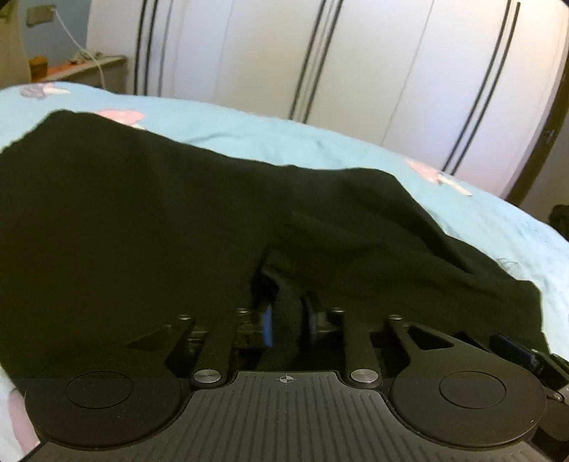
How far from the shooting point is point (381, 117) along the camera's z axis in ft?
3.53

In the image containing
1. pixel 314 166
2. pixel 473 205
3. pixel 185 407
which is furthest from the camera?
pixel 473 205

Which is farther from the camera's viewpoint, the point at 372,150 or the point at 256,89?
the point at 256,89

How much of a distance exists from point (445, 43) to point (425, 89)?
258mm

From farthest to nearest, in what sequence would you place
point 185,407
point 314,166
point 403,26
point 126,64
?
1. point 126,64
2. point 403,26
3. point 314,166
4. point 185,407

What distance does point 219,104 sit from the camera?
3.675ft

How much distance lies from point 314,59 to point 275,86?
21.4cm

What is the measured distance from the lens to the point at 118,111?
1.165 feet

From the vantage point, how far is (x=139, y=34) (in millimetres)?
858

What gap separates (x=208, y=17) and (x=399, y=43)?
0.83 meters

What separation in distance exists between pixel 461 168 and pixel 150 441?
153.6 centimetres

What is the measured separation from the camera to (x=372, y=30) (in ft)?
2.67

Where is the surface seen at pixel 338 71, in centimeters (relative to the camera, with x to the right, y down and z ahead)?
(23.6, -70.0, 96.7)

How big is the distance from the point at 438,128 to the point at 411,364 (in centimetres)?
133.6

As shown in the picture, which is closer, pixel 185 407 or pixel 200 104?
pixel 185 407

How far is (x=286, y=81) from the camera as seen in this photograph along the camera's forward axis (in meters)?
1.03

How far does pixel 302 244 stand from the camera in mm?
183

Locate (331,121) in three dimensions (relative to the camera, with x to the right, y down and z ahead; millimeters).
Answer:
(220, -522, 1128)

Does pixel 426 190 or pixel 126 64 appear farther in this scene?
pixel 126 64

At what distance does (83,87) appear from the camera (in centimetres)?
44.4

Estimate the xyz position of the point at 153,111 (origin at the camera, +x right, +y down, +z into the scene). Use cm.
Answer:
(-22.0, -20.9, 37.7)

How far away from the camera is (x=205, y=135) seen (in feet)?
1.11

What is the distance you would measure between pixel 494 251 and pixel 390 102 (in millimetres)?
970
